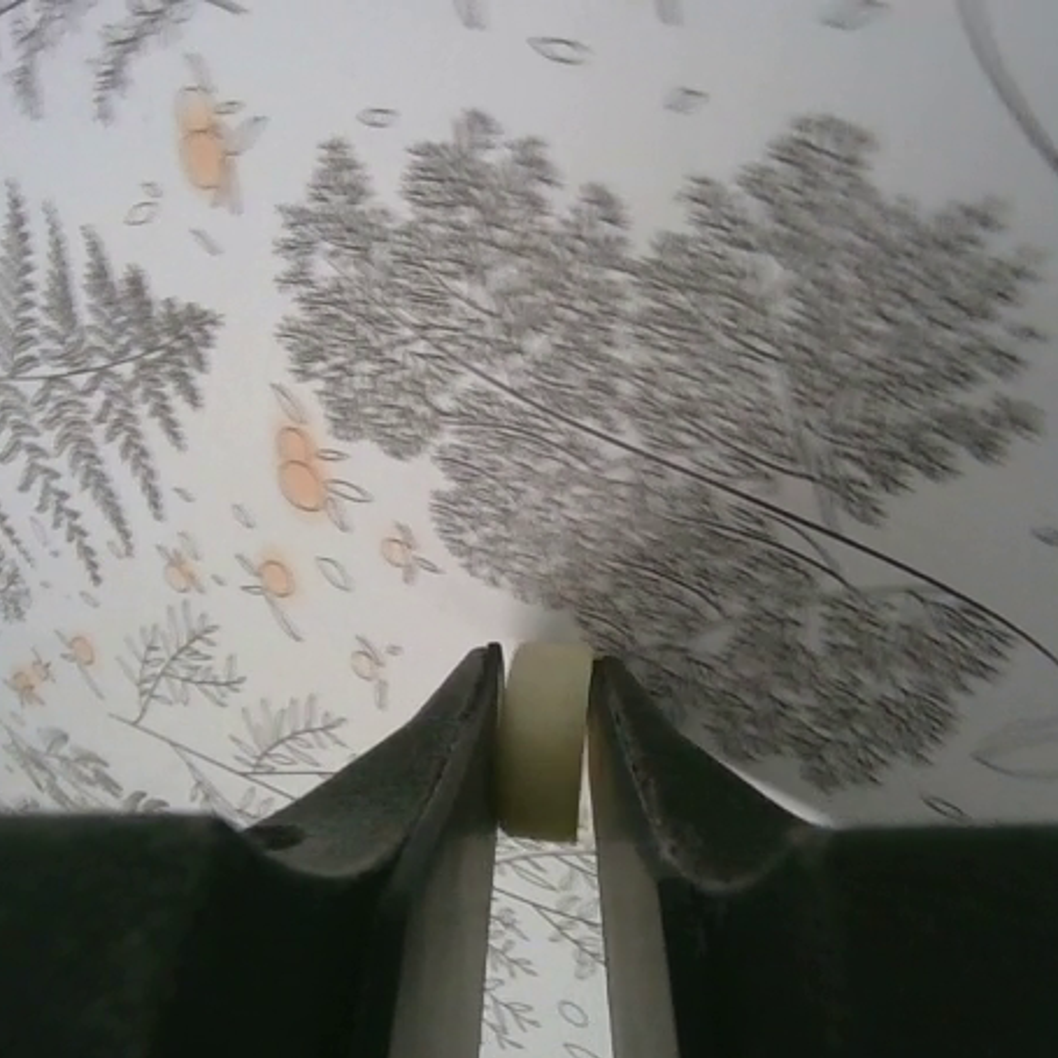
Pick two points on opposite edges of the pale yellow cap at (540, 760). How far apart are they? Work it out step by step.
Actual span ≈ 3.0 cm
Opposite edges: (534, 839), (550, 642)
Apparent span = √((550 − 534)² + (839 − 642)²) = 198 px
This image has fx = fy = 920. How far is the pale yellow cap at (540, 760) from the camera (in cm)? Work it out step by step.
Distance = focal length × actual span / apparent span = 920 × 3.0 / 198 = 13.9 cm
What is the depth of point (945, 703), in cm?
12.2
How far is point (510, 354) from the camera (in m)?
0.140
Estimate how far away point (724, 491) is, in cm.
12.9
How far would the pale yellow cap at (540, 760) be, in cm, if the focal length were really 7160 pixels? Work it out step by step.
Distance = focal length × actual span / apparent span = 7160 × 3.0 / 198 = 108.5 cm
